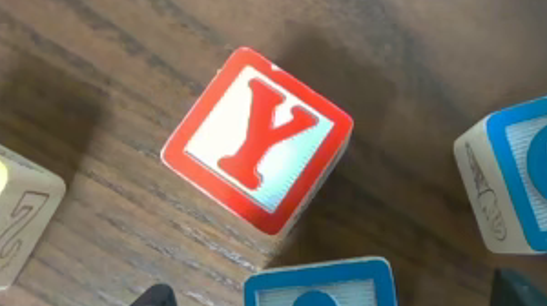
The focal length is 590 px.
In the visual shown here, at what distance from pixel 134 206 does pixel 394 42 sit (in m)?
0.079

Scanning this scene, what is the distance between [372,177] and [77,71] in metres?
0.082

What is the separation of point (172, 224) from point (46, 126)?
0.137ft

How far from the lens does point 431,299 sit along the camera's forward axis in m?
0.143

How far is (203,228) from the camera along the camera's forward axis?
150mm

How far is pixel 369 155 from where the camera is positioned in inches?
5.90

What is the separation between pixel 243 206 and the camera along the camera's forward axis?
12.0cm

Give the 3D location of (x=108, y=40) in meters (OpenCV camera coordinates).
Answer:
(-0.043, -0.030, 0.159)

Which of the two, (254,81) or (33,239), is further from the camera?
(33,239)

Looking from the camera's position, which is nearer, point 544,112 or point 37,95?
point 544,112

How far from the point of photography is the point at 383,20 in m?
0.155

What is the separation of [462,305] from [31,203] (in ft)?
0.340

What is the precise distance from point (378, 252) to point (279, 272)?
38mm

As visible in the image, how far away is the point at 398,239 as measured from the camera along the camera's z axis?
0.146 meters

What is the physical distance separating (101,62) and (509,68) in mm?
108

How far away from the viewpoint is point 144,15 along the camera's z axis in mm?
160

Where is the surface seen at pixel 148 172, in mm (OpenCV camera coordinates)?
(-31, 5, 153)

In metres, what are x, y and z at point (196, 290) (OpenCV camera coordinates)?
(-0.018, 0.033, 0.147)

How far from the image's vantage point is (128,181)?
0.153 metres

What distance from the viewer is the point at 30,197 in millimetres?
137

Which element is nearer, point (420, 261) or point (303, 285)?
point (303, 285)
